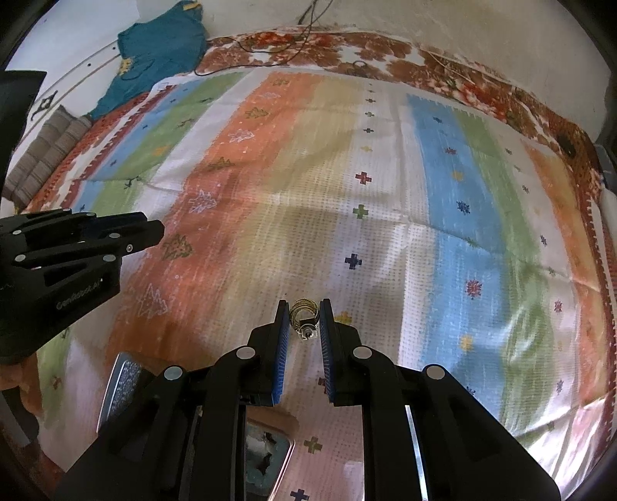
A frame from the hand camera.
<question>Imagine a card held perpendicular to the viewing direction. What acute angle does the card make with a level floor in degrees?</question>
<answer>27</answer>
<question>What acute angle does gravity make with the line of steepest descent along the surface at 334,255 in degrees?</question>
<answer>90</answer>
